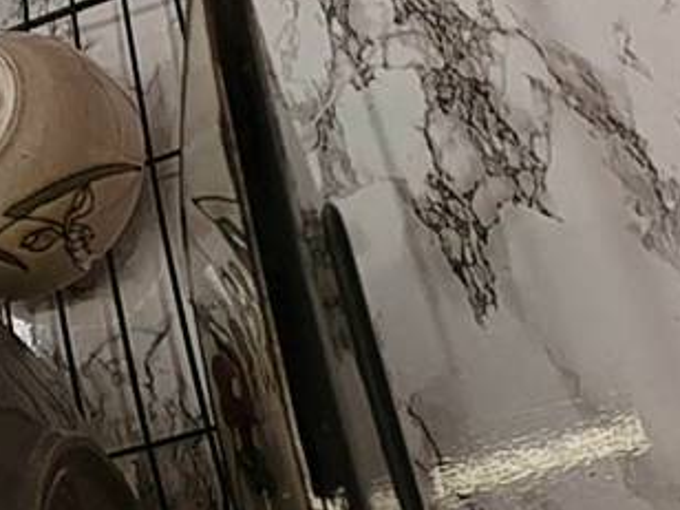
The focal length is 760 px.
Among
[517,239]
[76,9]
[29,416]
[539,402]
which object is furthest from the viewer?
[76,9]

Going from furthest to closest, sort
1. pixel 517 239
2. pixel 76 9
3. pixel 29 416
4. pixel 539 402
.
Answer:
pixel 76 9
pixel 517 239
pixel 539 402
pixel 29 416

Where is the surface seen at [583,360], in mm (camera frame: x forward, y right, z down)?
(302, 101, 44)

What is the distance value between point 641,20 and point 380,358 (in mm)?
212

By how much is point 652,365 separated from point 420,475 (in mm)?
108

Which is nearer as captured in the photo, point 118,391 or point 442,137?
point 118,391

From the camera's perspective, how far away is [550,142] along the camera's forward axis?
33.2cm

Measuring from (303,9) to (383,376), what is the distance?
183mm

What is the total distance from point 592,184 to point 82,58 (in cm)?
22.6

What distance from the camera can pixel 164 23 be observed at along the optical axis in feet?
1.21

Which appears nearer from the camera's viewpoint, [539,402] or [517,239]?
[539,402]

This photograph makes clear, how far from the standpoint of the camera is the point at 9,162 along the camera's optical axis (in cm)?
25.7

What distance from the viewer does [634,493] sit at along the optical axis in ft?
0.93

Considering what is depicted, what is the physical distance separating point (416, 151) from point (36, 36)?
17.2 cm

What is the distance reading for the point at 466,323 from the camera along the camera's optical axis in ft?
1.02

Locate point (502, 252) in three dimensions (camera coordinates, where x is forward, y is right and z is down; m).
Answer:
(0.319, 0.069, -0.001)

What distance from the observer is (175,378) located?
0.32 metres

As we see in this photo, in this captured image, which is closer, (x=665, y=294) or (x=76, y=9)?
(x=665, y=294)

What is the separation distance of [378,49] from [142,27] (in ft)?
0.40

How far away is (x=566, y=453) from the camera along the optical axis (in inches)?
11.46

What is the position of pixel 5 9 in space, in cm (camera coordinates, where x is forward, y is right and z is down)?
(38.4, -18.9, -13.5)

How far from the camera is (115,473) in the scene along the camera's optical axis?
0.755ft

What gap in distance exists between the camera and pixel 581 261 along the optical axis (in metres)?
0.31
